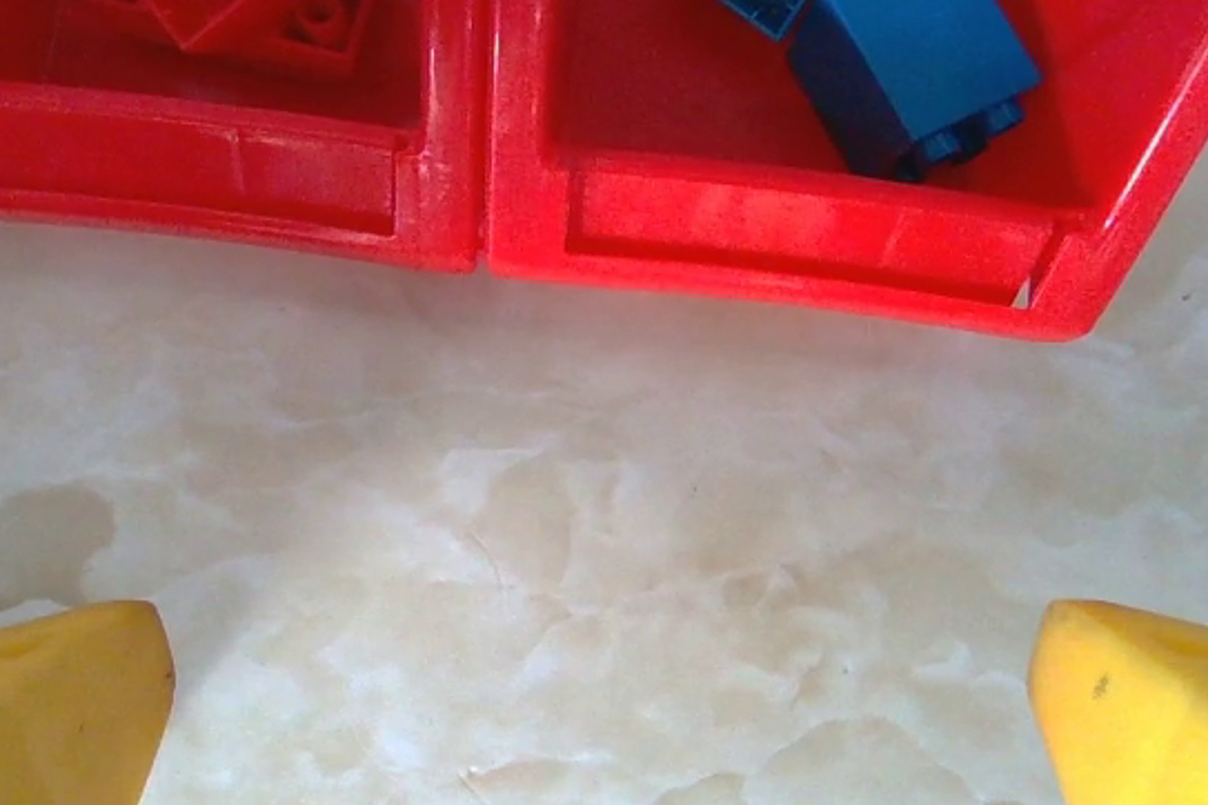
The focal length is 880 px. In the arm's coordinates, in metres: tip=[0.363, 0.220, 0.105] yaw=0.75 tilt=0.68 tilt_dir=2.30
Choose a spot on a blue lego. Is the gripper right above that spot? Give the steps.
Blue lego: pixel (906, 56)
Going straight down, the gripper lands at: (595, 581)
Gap right in the picture ~ 0.063 m
Gap up in the picture ~ 0.104 m
Picture right, in the arm's axes = (cos(yaw), sin(yaw)) = (cos(0.75), sin(0.75)) = (0.732, 0.682)
Picture up, in the arm's axes = (-sin(yaw), cos(yaw)) = (-0.682, 0.732)
Move = gap right * picture right + gap up * picture up = 0.063 * (0.732, 0.682) + 0.104 * (-0.682, 0.732) = (-0.025, 0.119) m
Target = tip + move = (0.363, 0.220) + (-0.025, 0.119) = (0.338, 0.339) m
Length of the move = sqrt((-0.025)**2 + 0.119**2) = 0.122 m
Lined up (within 0.02 m)? 0.122 >= 0.02, so no
